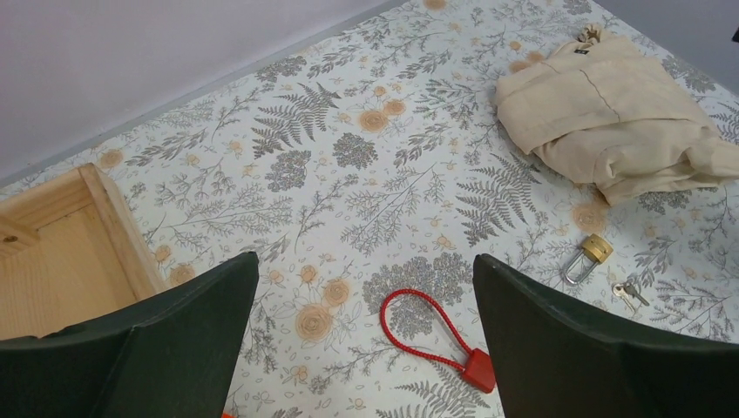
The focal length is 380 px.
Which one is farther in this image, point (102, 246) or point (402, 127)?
point (402, 127)

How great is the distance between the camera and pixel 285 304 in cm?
41.4

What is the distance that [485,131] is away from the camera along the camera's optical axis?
0.535 metres

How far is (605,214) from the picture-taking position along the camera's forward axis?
1.580 ft

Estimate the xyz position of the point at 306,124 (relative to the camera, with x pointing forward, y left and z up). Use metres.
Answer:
(0.528, 0.092, 0.125)

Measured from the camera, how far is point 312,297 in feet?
1.375

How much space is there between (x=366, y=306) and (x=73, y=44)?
0.441 metres

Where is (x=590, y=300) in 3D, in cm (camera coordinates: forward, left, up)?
(43.1, -25.4, -10.1)

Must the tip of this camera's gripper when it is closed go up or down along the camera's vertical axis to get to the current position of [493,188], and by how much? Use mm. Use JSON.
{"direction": "up", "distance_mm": 51}

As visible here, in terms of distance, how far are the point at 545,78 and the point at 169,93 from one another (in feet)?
1.756

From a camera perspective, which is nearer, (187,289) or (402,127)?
(187,289)

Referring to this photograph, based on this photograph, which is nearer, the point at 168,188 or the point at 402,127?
the point at 168,188

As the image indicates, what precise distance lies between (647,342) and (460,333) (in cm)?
36.4

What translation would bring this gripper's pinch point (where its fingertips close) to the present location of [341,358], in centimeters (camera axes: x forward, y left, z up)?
(24.3, 2.9, -13.4)

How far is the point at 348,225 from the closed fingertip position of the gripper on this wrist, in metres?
0.312

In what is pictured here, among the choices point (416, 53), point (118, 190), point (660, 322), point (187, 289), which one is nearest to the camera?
point (187, 289)

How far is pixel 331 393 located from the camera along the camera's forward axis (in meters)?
0.377

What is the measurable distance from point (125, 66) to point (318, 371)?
0.441 m

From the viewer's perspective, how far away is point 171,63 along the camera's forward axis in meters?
0.503

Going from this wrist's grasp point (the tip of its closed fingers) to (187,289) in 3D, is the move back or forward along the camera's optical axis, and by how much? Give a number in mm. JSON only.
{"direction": "back", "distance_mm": 47}

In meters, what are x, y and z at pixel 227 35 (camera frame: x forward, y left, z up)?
(0.524, 0.204, 0.251)

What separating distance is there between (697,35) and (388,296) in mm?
696

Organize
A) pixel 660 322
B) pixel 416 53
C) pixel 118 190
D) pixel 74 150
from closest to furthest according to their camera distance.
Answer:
pixel 660 322 → pixel 118 190 → pixel 74 150 → pixel 416 53

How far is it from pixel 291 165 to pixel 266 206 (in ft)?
0.222

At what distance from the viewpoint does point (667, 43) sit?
2.149ft

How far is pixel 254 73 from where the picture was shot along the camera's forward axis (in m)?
0.567

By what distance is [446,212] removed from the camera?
474mm
